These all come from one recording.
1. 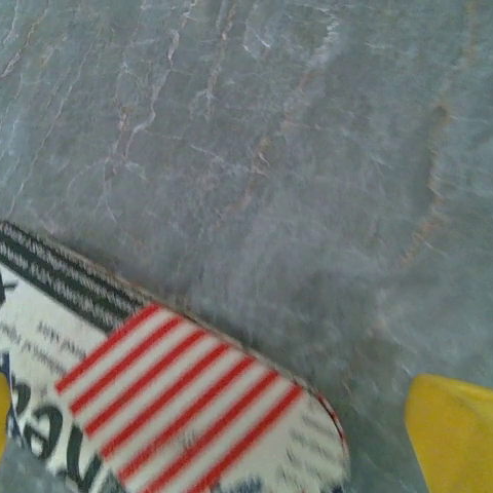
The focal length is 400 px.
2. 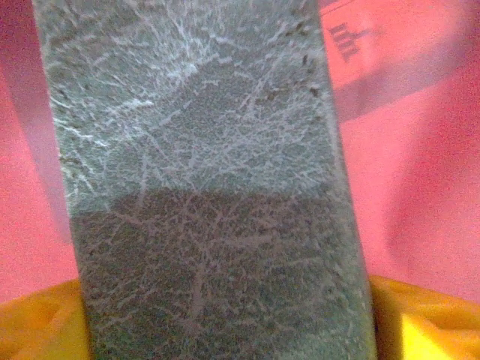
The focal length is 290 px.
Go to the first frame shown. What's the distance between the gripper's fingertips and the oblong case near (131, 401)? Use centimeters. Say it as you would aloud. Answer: three centimetres
